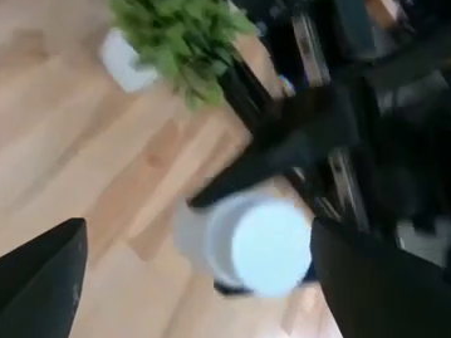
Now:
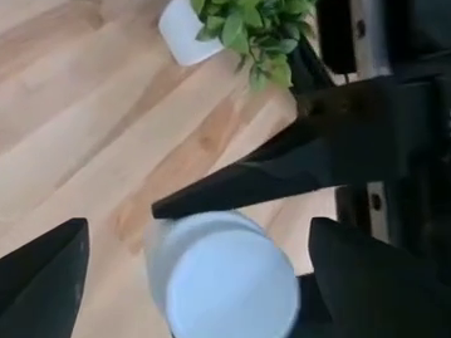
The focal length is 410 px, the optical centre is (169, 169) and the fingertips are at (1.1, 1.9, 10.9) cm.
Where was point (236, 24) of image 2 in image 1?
[168, 53]
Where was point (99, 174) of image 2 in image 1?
[54, 195]
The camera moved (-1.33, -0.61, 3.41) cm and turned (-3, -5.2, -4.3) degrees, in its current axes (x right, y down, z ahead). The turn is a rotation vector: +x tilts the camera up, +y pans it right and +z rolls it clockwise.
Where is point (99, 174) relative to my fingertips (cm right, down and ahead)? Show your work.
In image 1: (54, 195)
Lens distortion: small
Corrected for the turn = (54, 195) rotated by (3, 5.2, 4.3) degrees = (93, 166)
Parallax in y = 166 - 174 = -8 px, too small to triangulate
Depth: about 34.8 cm
Right of the camera = (x - centre x) * depth / focal length = (99 - 169) * 34.8 / 410 = -5.9 cm
Down from the camera = (y - centre y) * depth / focal length = (174 - 169) * 34.8 / 410 = 0.4 cm
Offset = (right, down, depth) - fingertips = (-5.9, 0.4, 34.8) - (1.1, 1.9, 10.9) = (-7.0, -1.5, 23.9) cm
Between the fingers? no
